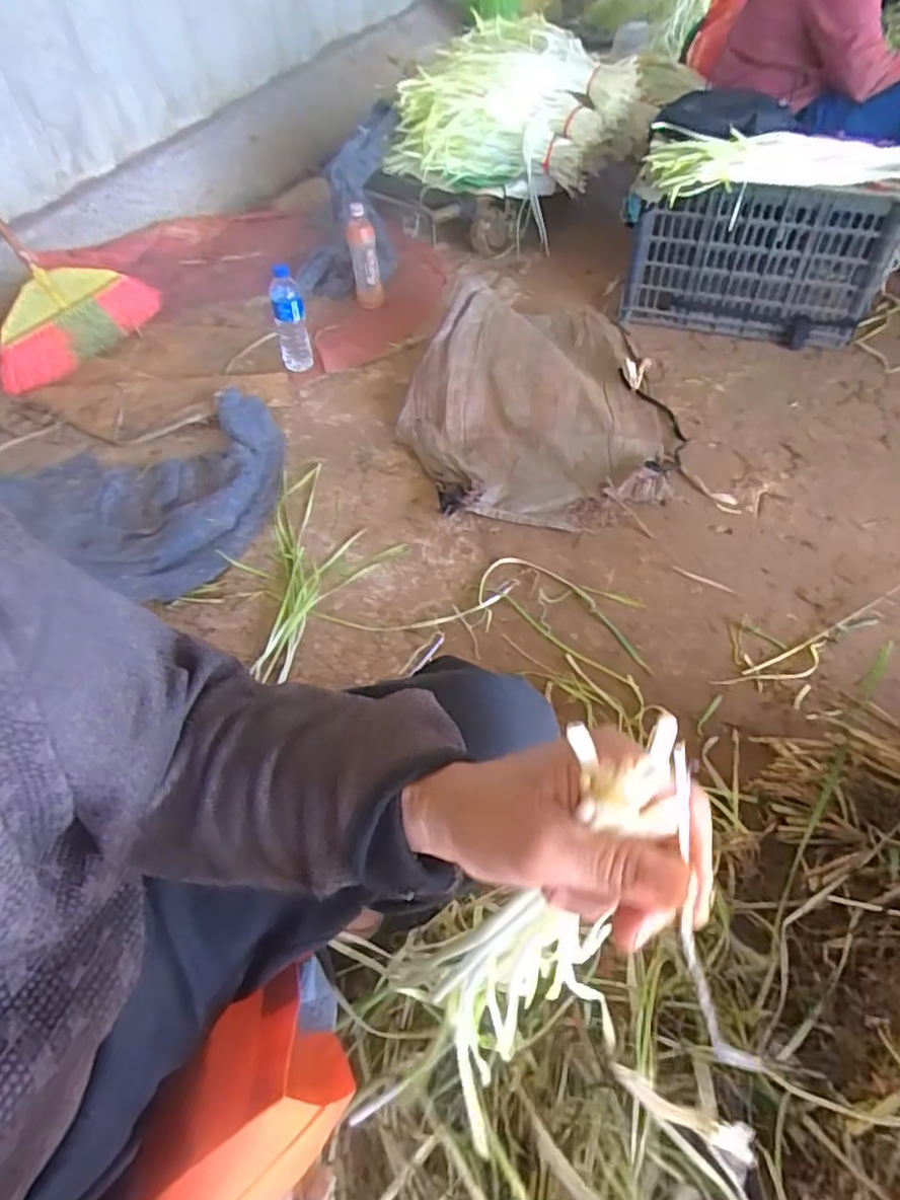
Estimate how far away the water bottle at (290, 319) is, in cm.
133.8
